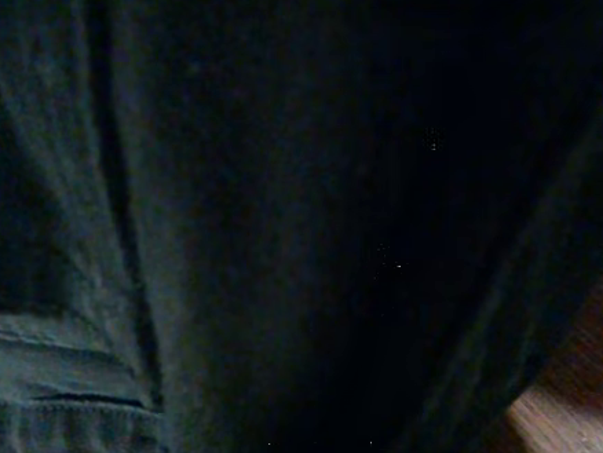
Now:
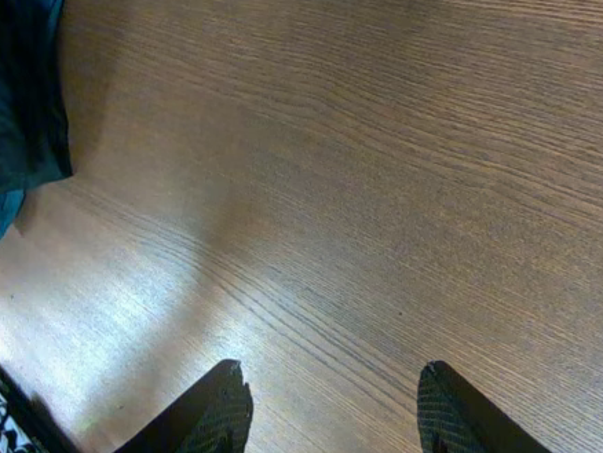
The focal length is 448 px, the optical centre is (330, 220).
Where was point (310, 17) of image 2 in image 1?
out of view
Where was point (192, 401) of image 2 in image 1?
on the gripper
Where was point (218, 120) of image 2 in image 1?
out of view
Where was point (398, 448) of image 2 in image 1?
out of view
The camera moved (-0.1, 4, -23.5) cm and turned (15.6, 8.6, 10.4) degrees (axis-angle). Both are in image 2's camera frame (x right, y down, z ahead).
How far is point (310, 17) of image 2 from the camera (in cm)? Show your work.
In image 1: out of view, so can't triangulate
Depth ≈ 34.2 cm
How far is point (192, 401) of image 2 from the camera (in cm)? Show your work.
In image 1: it moves with the camera, so can't triangulate
Depth ≈ 7.2 cm
